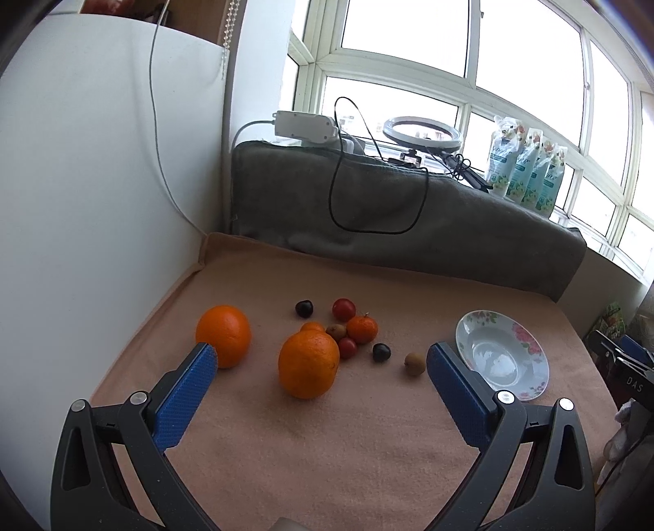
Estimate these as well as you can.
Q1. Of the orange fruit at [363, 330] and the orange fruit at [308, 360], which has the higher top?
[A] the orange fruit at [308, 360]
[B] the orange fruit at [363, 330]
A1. [A] the orange fruit at [308, 360]

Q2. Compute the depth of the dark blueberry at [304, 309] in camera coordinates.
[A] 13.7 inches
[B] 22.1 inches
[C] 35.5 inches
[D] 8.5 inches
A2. [A] 13.7 inches

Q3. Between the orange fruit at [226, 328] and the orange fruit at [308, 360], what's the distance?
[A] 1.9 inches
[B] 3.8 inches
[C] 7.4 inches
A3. [B] 3.8 inches

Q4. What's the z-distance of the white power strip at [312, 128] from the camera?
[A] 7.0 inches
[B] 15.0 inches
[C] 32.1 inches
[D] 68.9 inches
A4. [B] 15.0 inches

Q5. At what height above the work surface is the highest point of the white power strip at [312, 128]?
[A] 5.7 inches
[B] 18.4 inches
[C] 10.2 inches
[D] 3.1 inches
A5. [C] 10.2 inches

